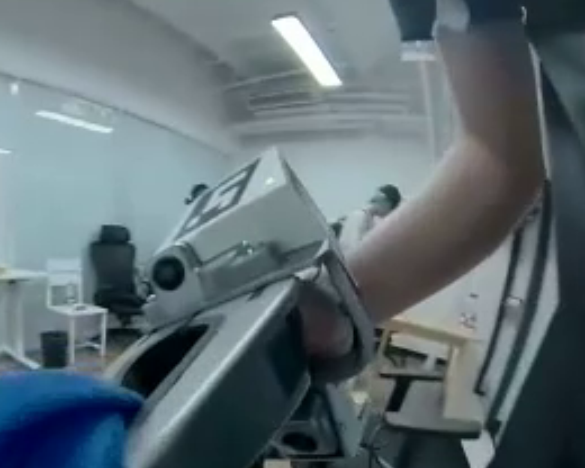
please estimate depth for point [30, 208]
approximately 2.31 m
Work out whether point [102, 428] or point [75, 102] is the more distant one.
point [75, 102]
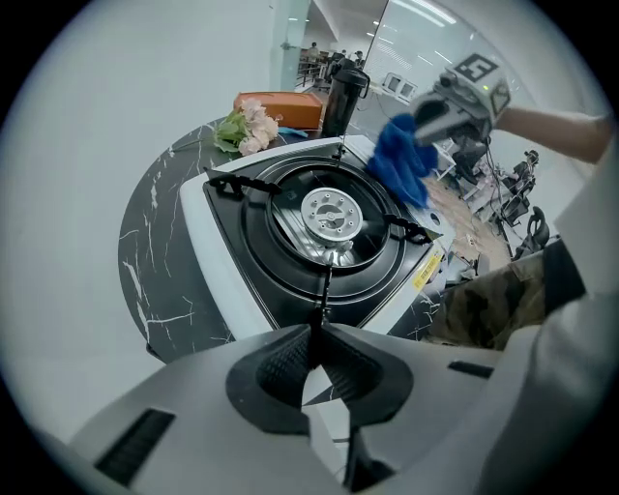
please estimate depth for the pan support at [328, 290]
approximately 0.13 m
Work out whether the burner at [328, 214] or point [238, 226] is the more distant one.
the burner at [328, 214]
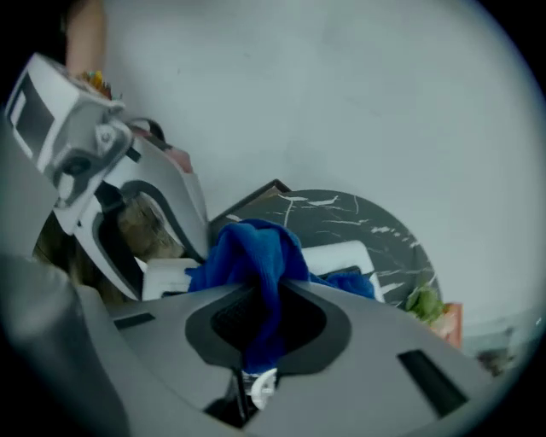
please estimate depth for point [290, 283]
approximately 0.09 m
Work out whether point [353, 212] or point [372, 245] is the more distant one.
point [353, 212]
